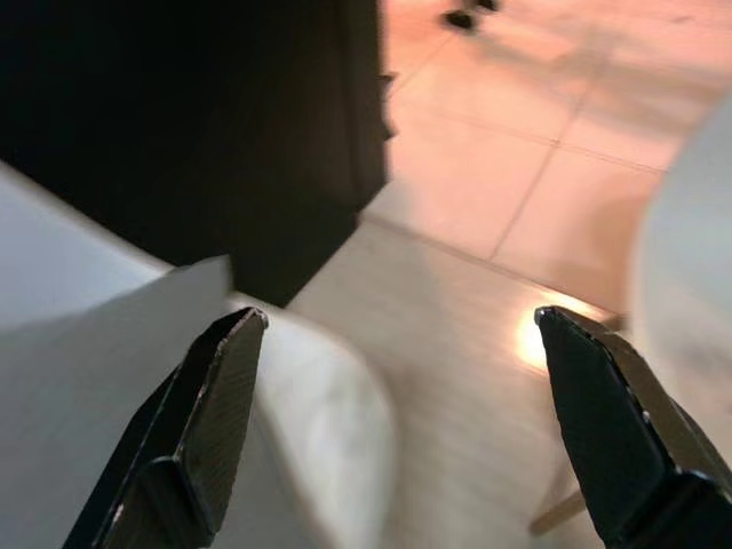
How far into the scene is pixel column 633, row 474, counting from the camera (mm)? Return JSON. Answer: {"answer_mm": 73}
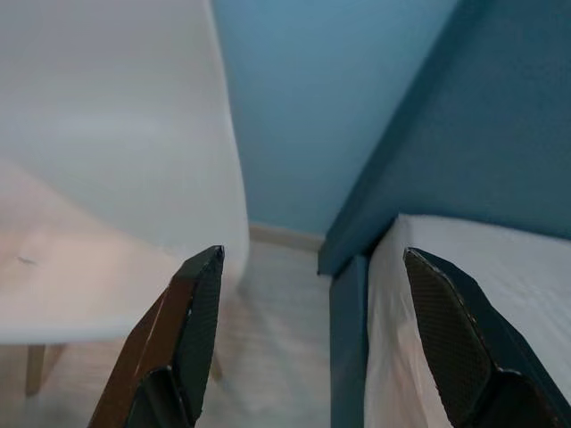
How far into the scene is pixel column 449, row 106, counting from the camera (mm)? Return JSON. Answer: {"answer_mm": 496}
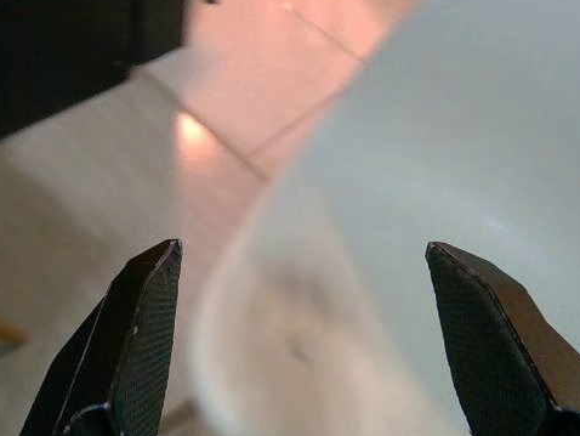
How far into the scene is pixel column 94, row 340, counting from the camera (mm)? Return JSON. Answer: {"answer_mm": 77}
